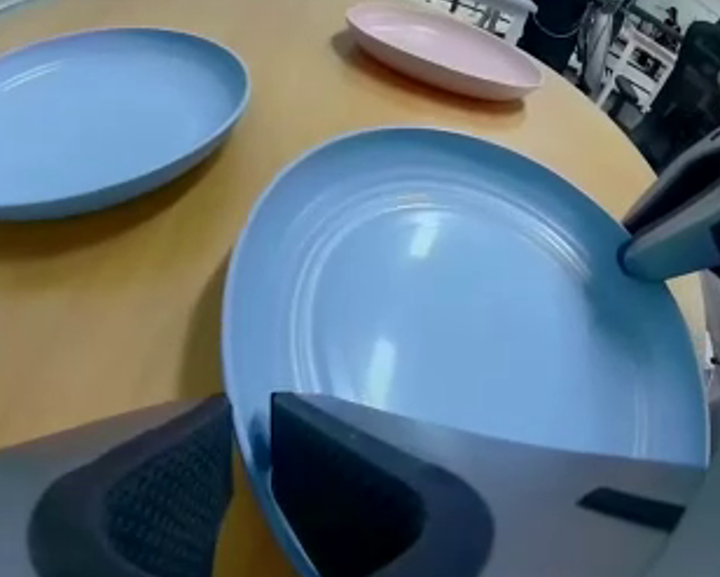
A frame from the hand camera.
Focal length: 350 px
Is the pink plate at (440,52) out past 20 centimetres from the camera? yes
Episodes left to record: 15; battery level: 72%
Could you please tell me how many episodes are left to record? 15 episodes
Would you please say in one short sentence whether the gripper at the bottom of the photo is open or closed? Its jaws are nearly closed, with only a narrow gap between them.
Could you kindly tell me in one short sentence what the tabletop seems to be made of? The tabletop seems to be made of wood or a wood-like material.
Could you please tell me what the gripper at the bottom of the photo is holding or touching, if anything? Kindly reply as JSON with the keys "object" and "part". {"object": "blue plate", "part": "rim"}
